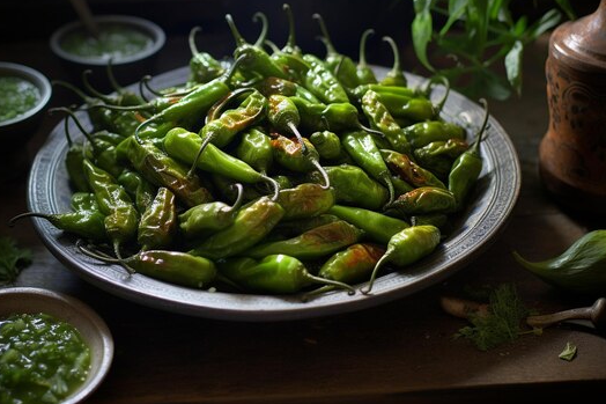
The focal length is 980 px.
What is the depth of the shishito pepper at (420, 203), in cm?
62.4
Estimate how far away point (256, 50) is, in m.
0.68
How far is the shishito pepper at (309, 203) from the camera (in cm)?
60.0
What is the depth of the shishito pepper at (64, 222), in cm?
61.1
